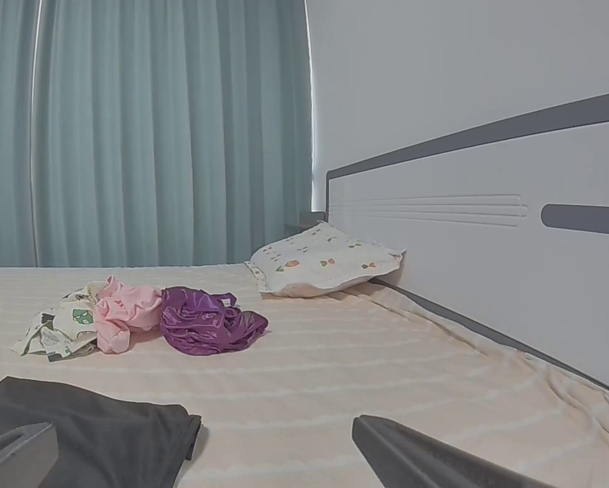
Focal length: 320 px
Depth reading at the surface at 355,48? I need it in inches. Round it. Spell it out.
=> fifty-two inches
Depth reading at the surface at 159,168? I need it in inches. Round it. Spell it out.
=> sixty-eight inches
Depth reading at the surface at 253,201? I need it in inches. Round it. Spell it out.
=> seventy-six inches
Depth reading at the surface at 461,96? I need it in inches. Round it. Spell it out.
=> thirty-one inches
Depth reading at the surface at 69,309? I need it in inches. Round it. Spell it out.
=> twenty inches
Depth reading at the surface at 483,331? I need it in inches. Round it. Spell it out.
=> twenty-seven inches
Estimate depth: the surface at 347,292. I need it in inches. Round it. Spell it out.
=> forty-one inches
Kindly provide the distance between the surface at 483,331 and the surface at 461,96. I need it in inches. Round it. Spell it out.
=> twenty-one inches
